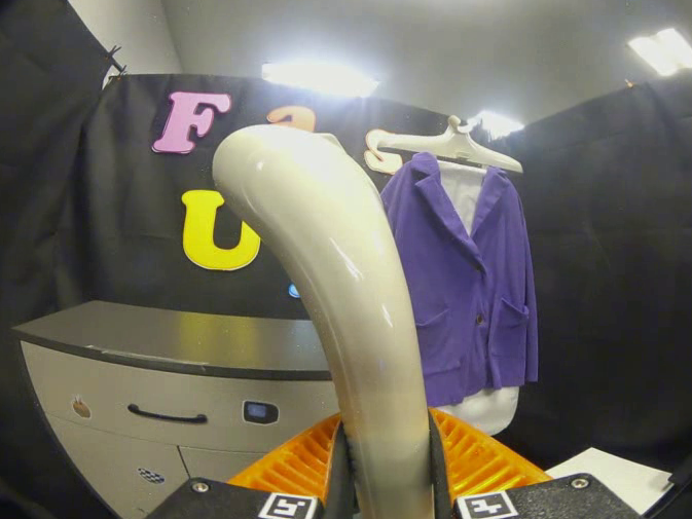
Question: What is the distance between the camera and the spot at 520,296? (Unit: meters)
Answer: 0.681 meters

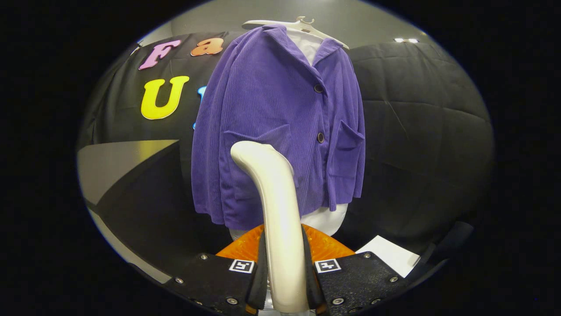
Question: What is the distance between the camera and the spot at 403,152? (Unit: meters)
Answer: 0.521 meters

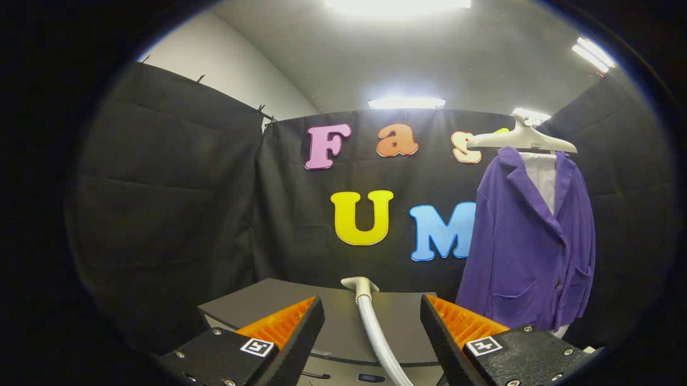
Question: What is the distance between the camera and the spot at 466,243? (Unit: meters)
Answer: 0.822 meters

